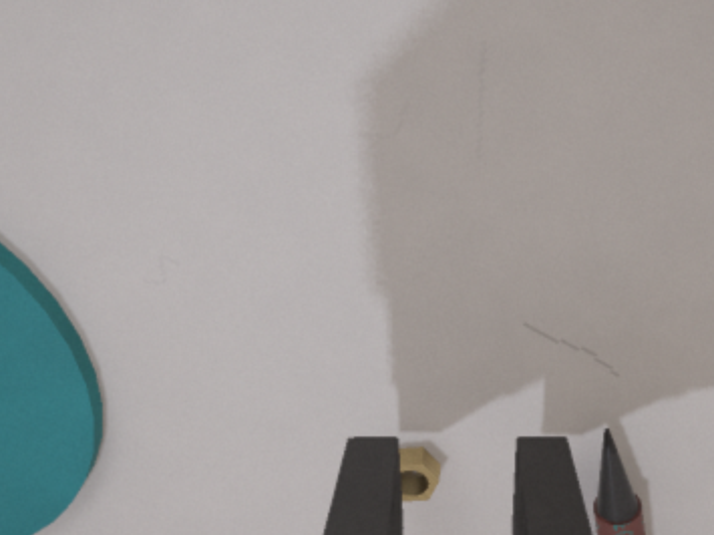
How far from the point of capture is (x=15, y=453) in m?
0.158

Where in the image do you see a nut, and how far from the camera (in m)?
(419, 483), 0.152 m

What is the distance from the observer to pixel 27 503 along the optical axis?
0.165 meters

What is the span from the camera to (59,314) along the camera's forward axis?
143 mm

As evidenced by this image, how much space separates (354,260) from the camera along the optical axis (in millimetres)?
131

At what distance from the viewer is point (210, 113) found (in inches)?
4.81

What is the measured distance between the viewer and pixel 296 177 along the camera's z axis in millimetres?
125

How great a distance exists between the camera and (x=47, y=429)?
15.4 centimetres

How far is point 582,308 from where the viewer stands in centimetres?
13.0
